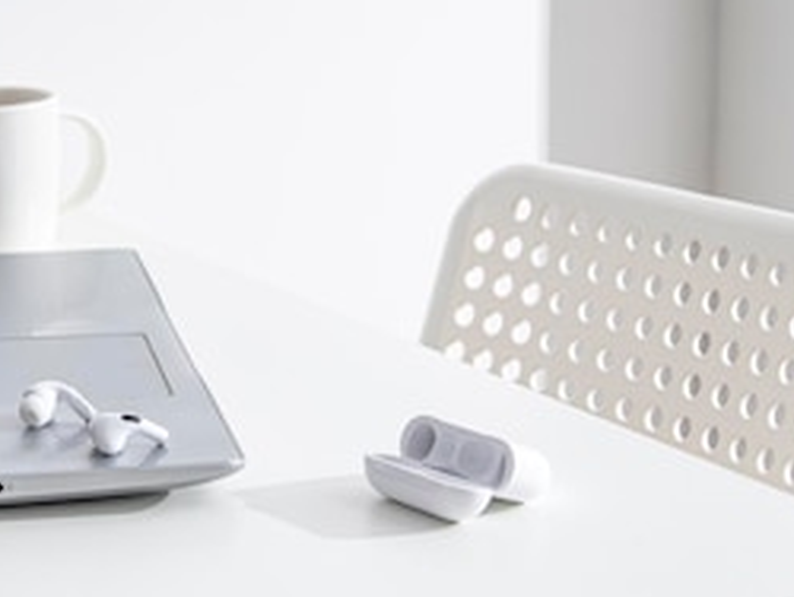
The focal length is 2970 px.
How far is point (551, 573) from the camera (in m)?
1.013
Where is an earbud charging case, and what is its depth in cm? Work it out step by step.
Pixel: (455, 471)
Endpoints: (366, 465), (551, 474)
Size in the image = √((551 − 366)² + (474 − 465)²) = 185 px
Actual size ≈ 6.6 cm
Depth = focal length × actual size / size in the image = 2970 × 6.6 / 185 = 106.0 cm
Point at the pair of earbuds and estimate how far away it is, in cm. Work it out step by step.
Pixel: (93, 417)
Endpoints: (23, 398), (166, 442)
Size in the image = √((166 − 23)² + (442 − 398)²) = 150 px
Actual size ≈ 5.5 cm
Depth = focal length × actual size / size in the image = 2970 × 5.5 / 150 = 108.9 cm
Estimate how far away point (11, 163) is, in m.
1.389
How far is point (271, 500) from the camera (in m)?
1.082
